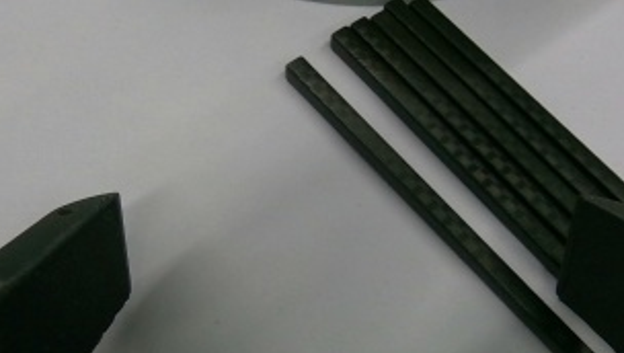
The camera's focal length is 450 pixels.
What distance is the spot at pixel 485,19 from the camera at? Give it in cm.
roughly 13.4 centimetres

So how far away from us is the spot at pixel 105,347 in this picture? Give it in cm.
roughly 9.5 centimetres

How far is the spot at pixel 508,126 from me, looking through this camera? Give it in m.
roughly 0.116 metres

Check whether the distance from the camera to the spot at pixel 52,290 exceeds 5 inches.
nope

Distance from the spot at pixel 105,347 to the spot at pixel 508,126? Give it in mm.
roughly 110 millimetres

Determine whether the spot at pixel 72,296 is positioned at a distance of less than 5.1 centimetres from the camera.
nope

